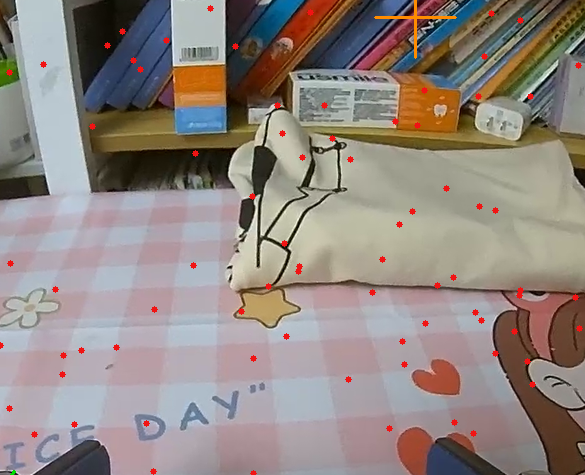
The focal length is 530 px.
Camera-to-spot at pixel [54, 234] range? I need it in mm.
354
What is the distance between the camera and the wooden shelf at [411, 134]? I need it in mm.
432
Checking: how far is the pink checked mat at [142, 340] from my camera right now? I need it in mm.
260
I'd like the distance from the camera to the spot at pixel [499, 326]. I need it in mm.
275
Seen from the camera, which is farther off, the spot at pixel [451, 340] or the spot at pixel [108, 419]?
spot at pixel [451, 340]
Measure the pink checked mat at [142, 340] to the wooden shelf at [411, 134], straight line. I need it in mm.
283
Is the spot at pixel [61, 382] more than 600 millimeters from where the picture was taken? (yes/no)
no
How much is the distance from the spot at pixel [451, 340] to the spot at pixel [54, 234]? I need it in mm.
276
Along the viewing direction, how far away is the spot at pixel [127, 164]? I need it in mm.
481
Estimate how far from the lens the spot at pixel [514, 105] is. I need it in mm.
452
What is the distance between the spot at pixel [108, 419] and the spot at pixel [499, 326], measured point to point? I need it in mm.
210
